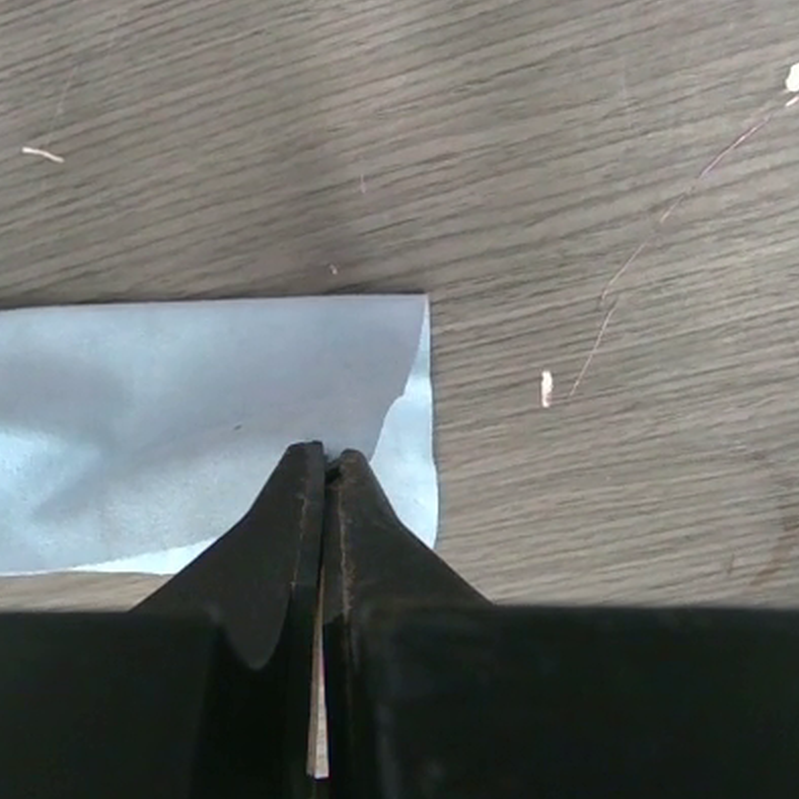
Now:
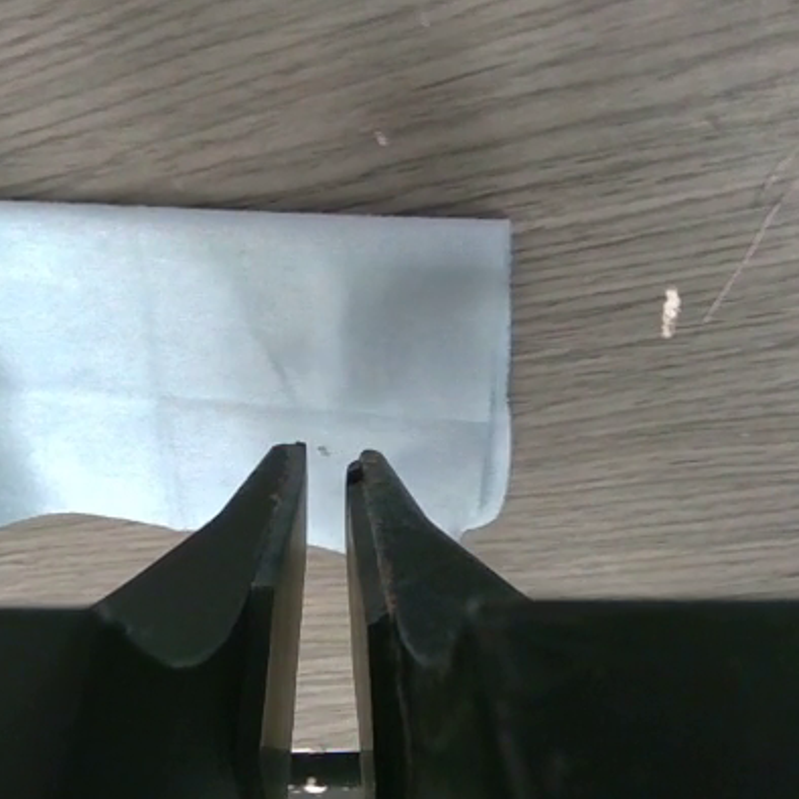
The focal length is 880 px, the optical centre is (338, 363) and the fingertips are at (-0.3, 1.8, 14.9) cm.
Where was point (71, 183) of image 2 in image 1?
[100, 305]
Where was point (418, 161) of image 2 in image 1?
[363, 284]
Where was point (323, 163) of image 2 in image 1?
[292, 287]
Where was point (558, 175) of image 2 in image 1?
[460, 293]
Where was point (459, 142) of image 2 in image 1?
[390, 271]
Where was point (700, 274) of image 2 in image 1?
[565, 360]
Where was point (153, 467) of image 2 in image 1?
[125, 509]
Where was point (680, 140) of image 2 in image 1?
[541, 267]
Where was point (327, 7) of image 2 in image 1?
[293, 180]
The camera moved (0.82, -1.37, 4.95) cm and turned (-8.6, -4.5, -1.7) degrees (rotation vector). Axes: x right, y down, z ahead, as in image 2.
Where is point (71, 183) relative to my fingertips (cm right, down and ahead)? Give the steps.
Match in image 1: (100, 305)
Lens distortion: small
Without the rotation = (100, 305) rotated by (8.6, 4.5, 1.7) degrees = (172, 166)
Shift in x = 172 - 71 = 101 px
Pixels from centre = 172 - 338 = -166 px
Depth = (focal length * move right - pixels from centre * move ahead) / shift = (880 * 0.82 - (-166) * 4.95) / 101 = (721.6 - (-821.7)) / 101 = 1543.3 / 101 = 15.3 cm
Right of the camera = (x - centre x) * depth / focal length = (71 - 338) * 15.3 / 880 = -4.6 cm
Down from the camera = (y - centre y) * depth / focal length = (183 - 363) * 15.3 / 880 = -3.1 cm
From the fingertips = (right, down, depth) - fingertips = (-4.6, -3.1, 15.3) - (-0.3, 1.8, 14.9) = (-4.3, -4.9, 0.4) cm
Between the fingers? no
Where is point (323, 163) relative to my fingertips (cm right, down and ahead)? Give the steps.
Match in image 1: (292, 287)
Lens distortion: small
Without the rotation = (292, 287) rotated by (8.6, 4.5, 1.7) degrees = (365, 151)
Shift in x = 365 - 323 = 42 px
Pixels from centre = 365 - 338 = 27 px
Depth = (focal length * move right - pixels from centre * move ahead) / shift = (880 * 0.82 - 27 * 4.95) / 42 = (721.6 - 133.65) / 42 = 587.95 / 42 = 14.0 cm
Right of the camera = (x - centre x) * depth / focal length = (323 - 338) * 14.0 / 880 = -0.2 cm
Down from the camera = (y - centre y) * depth / focal length = (163 - 363) * 14.0 / 880 = -3.2 cm
From the fingertips = (right, down, depth) - fingertips = (-0.2, -3.2, 14.0) - (-0.3, 1.8, 14.9) = (0.1, -5.0, -0.9) cm
Between the fingers? no
